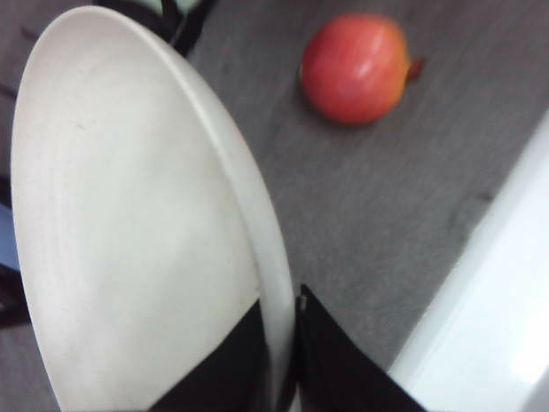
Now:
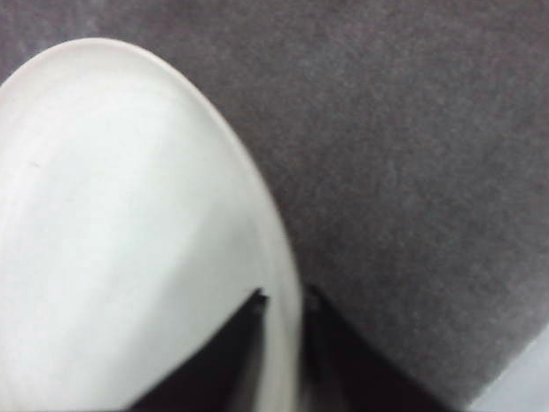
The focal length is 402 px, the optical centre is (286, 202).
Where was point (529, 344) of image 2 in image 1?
[440, 286]
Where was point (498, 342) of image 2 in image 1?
[428, 286]
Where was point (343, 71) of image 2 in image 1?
[352, 179]
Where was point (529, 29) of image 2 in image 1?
[424, 163]
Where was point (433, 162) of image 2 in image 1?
[394, 216]
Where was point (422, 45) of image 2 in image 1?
[384, 169]
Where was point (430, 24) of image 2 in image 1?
[386, 160]
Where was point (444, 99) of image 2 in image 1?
[395, 190]
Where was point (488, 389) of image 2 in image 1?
[427, 307]
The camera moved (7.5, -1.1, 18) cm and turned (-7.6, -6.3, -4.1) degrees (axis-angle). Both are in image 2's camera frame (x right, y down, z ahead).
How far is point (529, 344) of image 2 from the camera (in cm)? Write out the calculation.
In image 1: (440, 286)
Lens distortion: small
With the camera's turn undone = (440, 286) rotated by (7.6, 6.3, 4.1) degrees = (484, 247)
Parallax in y = 247 - 344 = -97 px
Pixels from centre = 247 - 202 = 45 px
Depth = (focal length · move down - pixels from centre · move ahead) / parallax = (402 · (-1.1) - 45 · 18) / (-97) = (-442.2 - 810) / (-97) = -1252.2 / (-97) = 12.9 cm
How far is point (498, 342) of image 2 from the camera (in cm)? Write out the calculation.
In image 1: (428, 286)
Lens distortion: small
With the camera's turn undone = (428, 286) rotated by (7.6, 6.3, 4.1) degrees = (472, 246)
Parallax in y = 246 - 342 = -96 px
Pixels from centre = 246 - 202 = 44 px
Depth = (focal length · move down - pixels from centre · move ahead) / parallax = (402 · (-1.1) - 44 · 18) / (-96) = (-442.2 - 792) / (-96) = -1234.2 / (-96) = 12.9 cm
